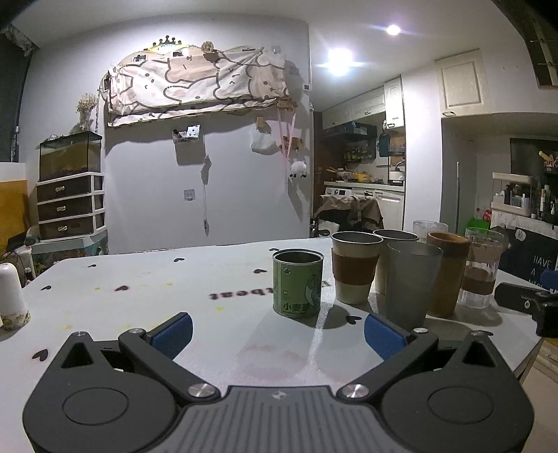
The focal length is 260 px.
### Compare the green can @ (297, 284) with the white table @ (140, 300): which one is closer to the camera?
The green can

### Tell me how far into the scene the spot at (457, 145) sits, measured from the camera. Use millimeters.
1508mm

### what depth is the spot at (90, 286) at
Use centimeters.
42.9cm

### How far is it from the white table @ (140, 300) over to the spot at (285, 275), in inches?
9.9in

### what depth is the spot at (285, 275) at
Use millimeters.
340mm

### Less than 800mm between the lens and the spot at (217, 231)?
Nope

